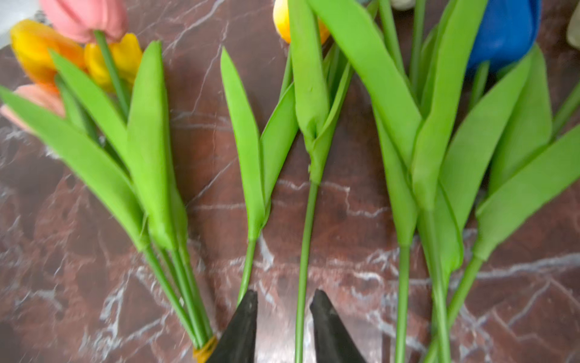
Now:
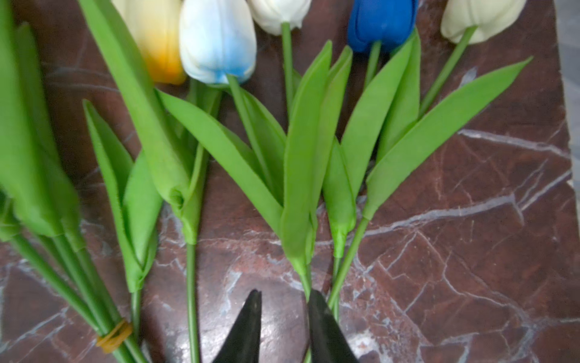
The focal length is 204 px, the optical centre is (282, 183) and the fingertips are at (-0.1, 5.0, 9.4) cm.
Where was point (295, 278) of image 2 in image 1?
[384, 320]
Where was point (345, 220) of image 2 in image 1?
[447, 257]
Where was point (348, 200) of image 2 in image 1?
[451, 233]
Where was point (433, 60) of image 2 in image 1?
[553, 73]
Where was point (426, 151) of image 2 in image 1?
[563, 179]
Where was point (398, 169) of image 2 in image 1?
[523, 201]
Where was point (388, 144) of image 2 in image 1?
[506, 171]
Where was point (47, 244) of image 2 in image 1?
[164, 256]
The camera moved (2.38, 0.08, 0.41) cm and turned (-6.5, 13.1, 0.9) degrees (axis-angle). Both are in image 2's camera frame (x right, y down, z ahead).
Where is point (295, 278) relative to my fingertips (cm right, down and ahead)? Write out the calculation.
In image 1: (384, 320)
Lens distortion: small
With the camera's turn undone = (384, 320) rotated by (6.5, -13.1, -0.9) degrees = (328, 279)
Disparity in x = 328 - 295 = 33 px
Pixels from centre = 328 - 282 = 46 px
Depth = (focal length * move right - pixels from centre * move ahead) / disparity = (204 * 2.38 - 46 * 0.41) / 33 = (485.52 - 18.86) / 33 = 466.66 / 33 = 14.1 cm
Right of the camera ~ 0.9 cm
Down from the camera ~ 6.2 cm
Offset = (right, down, depth) - fingertips = (0.9, 6.2, 14.1) - (-0.1, 5.0, 9.4) = (1.0, 1.2, 4.7) cm
Between the fingers? no
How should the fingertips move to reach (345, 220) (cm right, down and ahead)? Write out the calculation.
In image 1: (447, 257)
Lens distortion: small
With the camera's turn undone = (447, 257) rotated by (6.5, -13.1, -0.9) degrees = (378, 222)
Disparity in x = 378 - 345 = 33 px
Pixels from centre = 378 - 282 = 96 px
Depth = (focal length * move right - pixels from centre * move ahead) / disparity = (204 * 2.38 - 96 * 0.41) / 33 = (485.52 - 39.36) / 33 = 446.16 / 33 = 13.5 cm
Right of the camera = (x - centre x) * depth / focal length = (345 - 282) * 13.5 / 204 = 4.2 cm
Down from the camera = (y - centre y) * depth / focal length = (220 - 183) * 13.5 / 204 = 2.4 cm
Offset = (right, down, depth) - fingertips = (4.2, 2.4, 13.5) - (-0.1, 5.0, 9.4) = (4.3, -2.6, 4.1) cm
Between the fingers? no
